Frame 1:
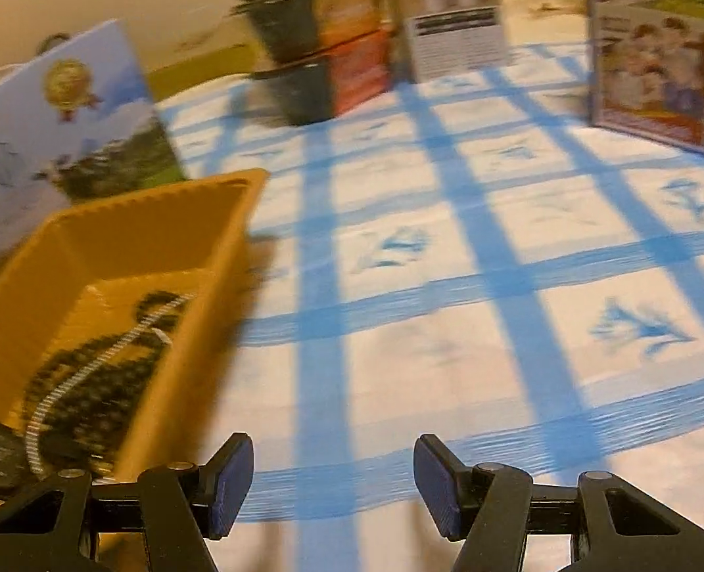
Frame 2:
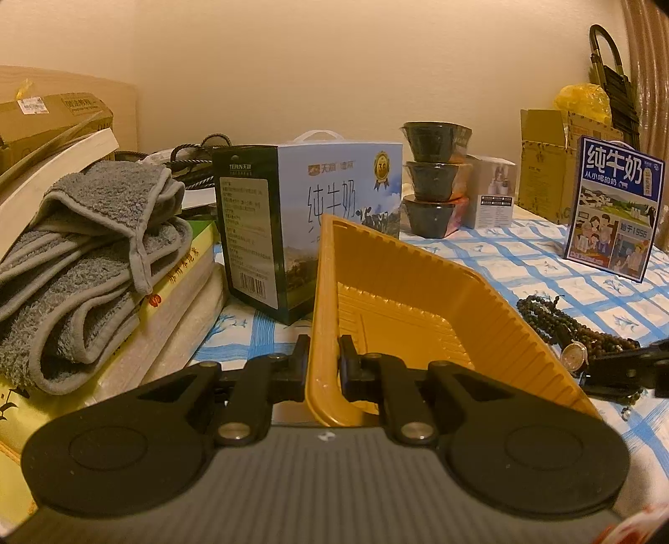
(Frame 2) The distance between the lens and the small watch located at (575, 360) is 9 inches.
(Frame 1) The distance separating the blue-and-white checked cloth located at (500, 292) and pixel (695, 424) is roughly 5 inches.
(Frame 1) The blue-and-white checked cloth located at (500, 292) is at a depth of 11 inches.
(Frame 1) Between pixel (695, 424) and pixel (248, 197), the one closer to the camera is pixel (695, 424).
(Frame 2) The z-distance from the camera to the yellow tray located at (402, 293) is 14 inches.
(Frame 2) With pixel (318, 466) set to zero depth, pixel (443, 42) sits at 39 inches.
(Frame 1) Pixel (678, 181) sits 13 inches from the camera.
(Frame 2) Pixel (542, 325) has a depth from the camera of 13 inches.
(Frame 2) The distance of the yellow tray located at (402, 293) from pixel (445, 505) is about 13 inches.
